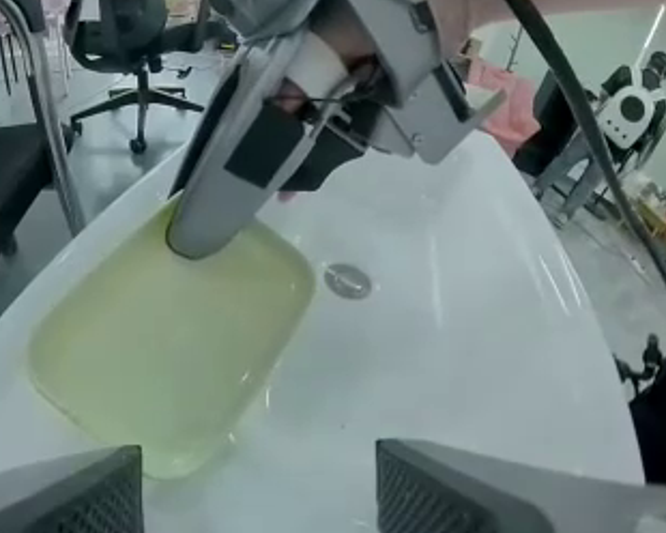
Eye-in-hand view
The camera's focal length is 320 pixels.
Prompt: Out of the spot at (95, 147) and the spot at (299, 33), which is closer in?
Response: The spot at (299, 33)

Prompt: Could you estimate how far the spot at (527, 117) is from the camera? Measure in centimetres.
Response: Around 196.7 cm

Prompt: Is the spot at (327, 3) out past 20 cm from the camera?
Response: No

Prompt: i need the depth for the spot at (89, 235)
Measure in centimetres.
Response: Around 15.6 cm

